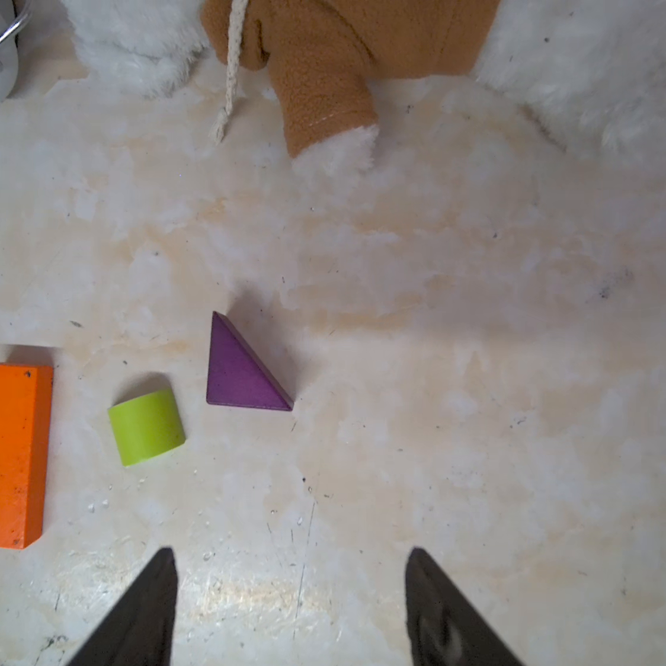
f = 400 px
(1) With the gripper opened to 7 cm, will the lime stub fit between the fingers?
Solution: yes
(2) I need the actual distance from the lime stub at (147, 426) to the purple triangle at (240, 372), not the on-screen one. (in cm)
Solution: 5.9 cm
